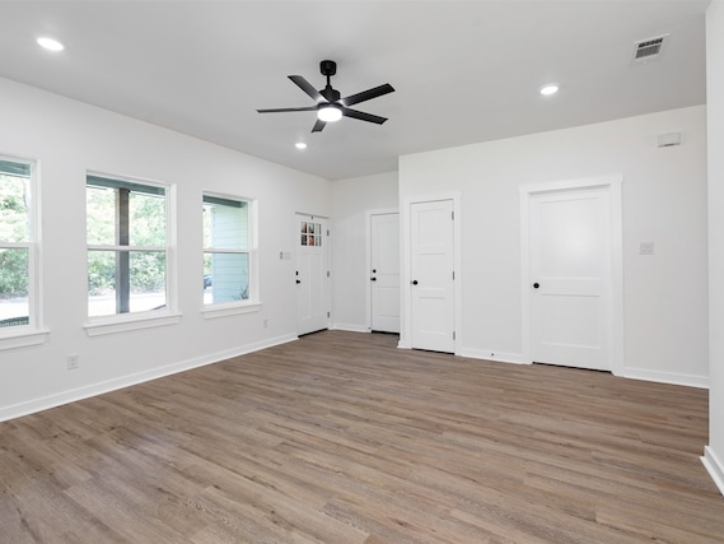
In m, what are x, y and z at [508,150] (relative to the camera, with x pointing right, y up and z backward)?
(1.82, 1.50, -4.38)

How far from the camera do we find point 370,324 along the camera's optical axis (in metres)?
6.41

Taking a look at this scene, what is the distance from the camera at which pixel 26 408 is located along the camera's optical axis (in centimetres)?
303

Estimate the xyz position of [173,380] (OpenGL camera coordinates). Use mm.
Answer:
(-2040, -1175, -3869)

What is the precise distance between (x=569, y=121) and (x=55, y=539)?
519cm

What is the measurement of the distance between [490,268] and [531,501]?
9.95 feet

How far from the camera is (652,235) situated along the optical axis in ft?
12.1

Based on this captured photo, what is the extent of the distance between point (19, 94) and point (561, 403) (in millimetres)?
5371

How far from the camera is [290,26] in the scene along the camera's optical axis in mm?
2316

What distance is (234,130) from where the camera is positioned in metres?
4.13

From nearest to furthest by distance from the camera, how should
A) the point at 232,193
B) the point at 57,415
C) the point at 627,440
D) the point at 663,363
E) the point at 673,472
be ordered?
1. the point at 673,472
2. the point at 627,440
3. the point at 57,415
4. the point at 663,363
5. the point at 232,193

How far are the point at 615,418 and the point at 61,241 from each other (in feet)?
16.4

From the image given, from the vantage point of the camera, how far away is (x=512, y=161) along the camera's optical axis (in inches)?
172

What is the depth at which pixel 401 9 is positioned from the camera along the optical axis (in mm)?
2162

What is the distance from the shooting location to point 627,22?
2.27 m

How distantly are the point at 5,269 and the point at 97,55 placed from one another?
195 centimetres

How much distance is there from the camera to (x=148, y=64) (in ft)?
9.06

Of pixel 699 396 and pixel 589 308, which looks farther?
pixel 589 308

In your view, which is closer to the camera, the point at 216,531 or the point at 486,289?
the point at 216,531

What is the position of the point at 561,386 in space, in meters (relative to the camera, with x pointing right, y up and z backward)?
(2.00, -1.15, -3.52)

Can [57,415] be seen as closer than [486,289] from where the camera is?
Yes

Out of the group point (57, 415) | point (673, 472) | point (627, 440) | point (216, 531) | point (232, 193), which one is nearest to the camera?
point (216, 531)

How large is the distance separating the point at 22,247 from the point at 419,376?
391 cm
